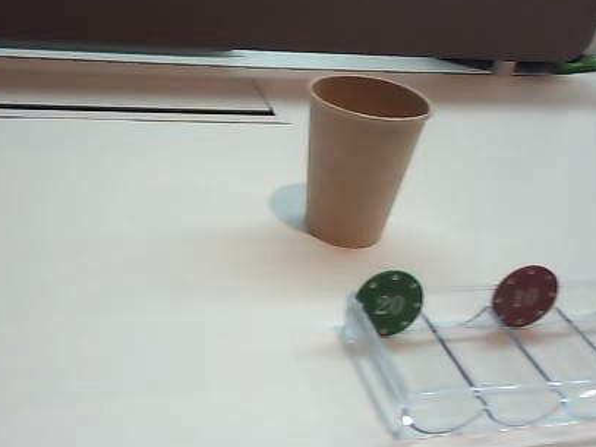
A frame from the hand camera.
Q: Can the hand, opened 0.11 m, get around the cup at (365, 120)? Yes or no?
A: Yes
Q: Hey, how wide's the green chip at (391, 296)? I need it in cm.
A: 3.1 cm
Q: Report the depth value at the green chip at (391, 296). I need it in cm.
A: 34.0 cm
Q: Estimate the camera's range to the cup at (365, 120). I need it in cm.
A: 36.9 cm
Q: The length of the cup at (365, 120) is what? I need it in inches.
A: 4.3 in
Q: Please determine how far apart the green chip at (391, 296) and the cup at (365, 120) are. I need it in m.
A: 0.100 m
